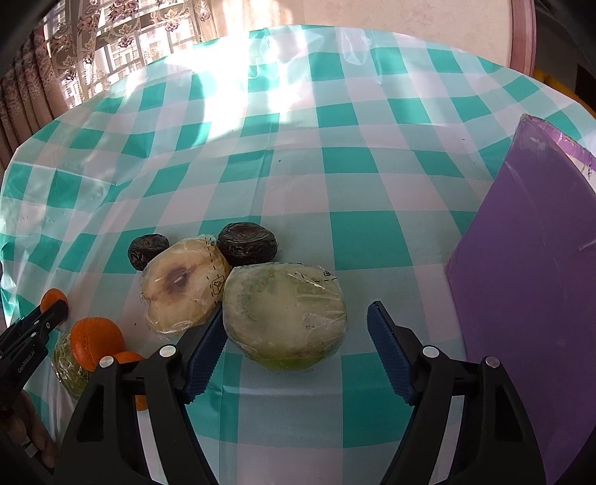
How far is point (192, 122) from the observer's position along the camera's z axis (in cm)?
31.8

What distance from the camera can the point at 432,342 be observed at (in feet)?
0.376

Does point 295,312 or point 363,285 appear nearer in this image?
point 295,312

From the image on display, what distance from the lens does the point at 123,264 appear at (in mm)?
176

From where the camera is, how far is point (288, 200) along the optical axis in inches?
7.93

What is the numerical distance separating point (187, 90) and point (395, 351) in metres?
0.470

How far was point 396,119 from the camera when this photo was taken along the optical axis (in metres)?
0.274

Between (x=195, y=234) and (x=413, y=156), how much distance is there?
254 millimetres

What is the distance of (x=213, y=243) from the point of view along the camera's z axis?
0.433ft

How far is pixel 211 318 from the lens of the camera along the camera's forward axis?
0.310 feet

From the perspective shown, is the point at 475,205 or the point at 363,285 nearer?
the point at 363,285

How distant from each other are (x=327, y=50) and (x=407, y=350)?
1.395 feet

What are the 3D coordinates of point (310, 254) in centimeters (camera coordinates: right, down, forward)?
(0.8, 0.5, 16.4)

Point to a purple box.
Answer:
(529, 276)

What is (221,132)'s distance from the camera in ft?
1.025

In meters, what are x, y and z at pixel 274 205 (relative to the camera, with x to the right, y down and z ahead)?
(-0.022, -0.038, 0.200)

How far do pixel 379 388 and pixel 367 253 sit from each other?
0.303 feet

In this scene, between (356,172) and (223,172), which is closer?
(356,172)
